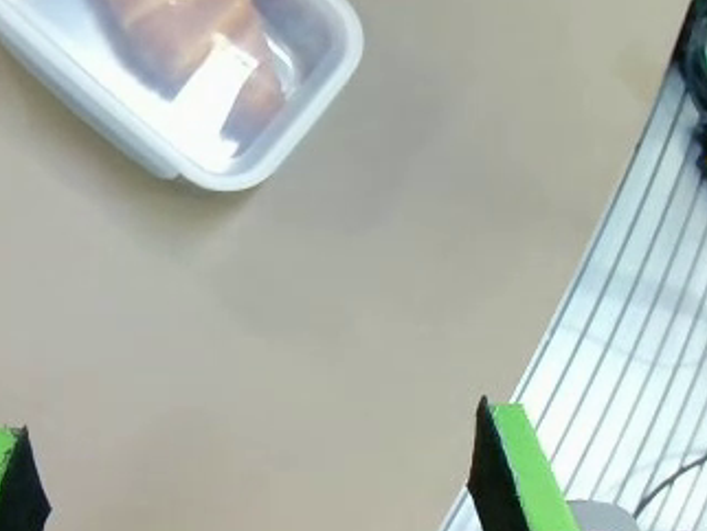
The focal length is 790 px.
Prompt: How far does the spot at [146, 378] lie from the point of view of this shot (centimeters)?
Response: 40.4

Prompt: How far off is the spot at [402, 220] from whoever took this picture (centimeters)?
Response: 47.8

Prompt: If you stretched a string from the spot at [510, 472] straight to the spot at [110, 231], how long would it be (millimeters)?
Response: 325

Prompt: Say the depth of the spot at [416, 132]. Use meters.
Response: 0.489

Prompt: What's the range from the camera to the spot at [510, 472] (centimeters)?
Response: 12.4

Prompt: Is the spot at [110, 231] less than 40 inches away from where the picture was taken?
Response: Yes.

